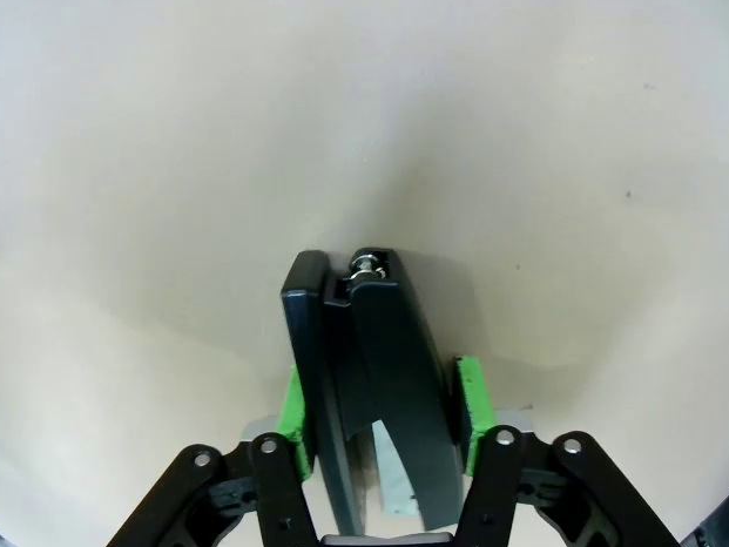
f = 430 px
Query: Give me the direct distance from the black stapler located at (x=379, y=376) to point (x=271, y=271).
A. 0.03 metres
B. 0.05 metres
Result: B
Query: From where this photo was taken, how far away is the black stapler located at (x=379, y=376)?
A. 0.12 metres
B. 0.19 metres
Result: A
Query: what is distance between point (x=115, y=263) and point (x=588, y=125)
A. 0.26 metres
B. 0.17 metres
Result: B
